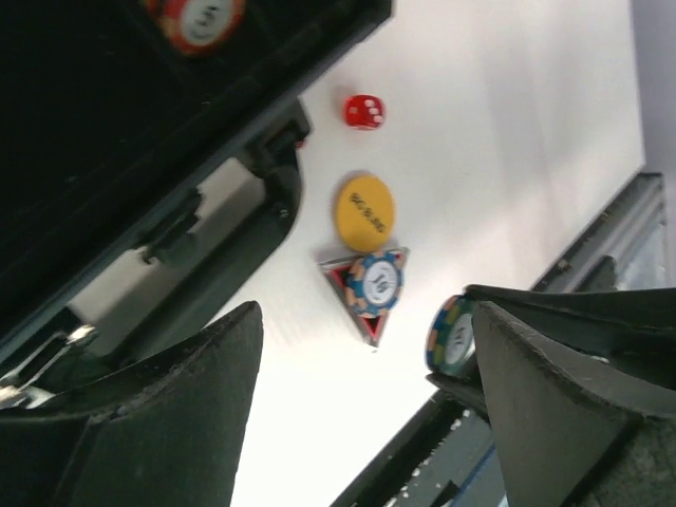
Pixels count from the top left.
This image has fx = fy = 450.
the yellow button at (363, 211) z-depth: 29 centimeters
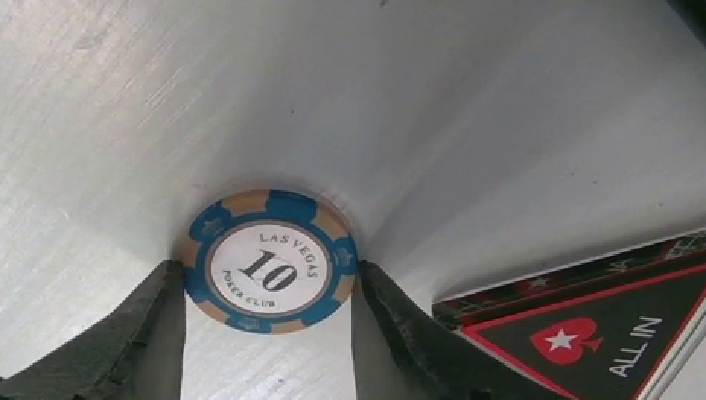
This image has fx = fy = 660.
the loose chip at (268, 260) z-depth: 14 centimeters
